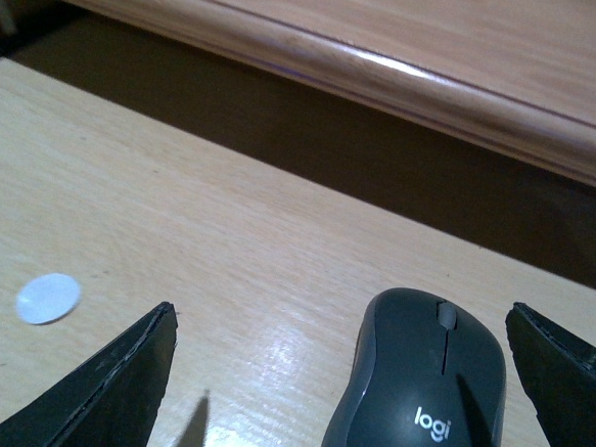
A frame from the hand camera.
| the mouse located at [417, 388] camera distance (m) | 0.13 |
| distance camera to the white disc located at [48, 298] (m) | 0.18 |
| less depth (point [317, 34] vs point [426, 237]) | point [317, 34] |
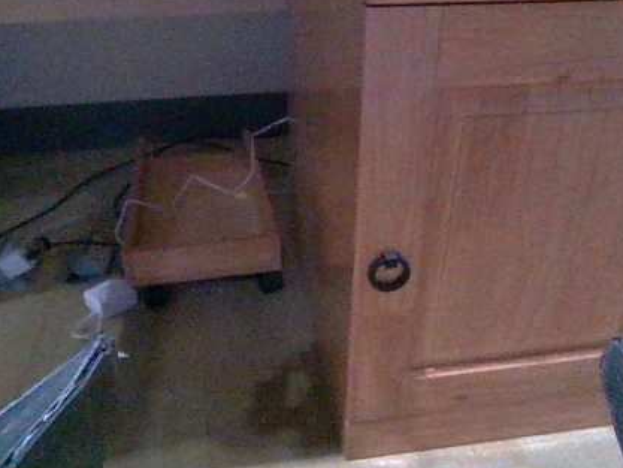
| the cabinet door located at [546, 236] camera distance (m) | 0.57 |
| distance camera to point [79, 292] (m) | 1.08 |
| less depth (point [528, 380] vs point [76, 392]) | point [76, 392] |
